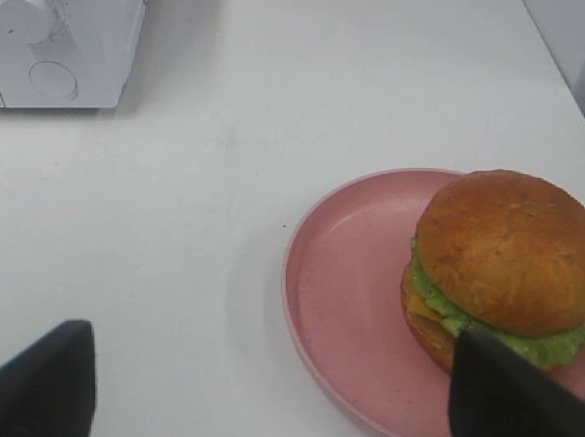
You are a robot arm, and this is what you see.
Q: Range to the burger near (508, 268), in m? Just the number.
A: 0.325
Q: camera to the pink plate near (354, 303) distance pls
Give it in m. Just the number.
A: 0.405
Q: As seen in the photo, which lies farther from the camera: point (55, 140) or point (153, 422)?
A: point (55, 140)
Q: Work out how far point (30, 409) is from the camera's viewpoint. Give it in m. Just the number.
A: 0.083
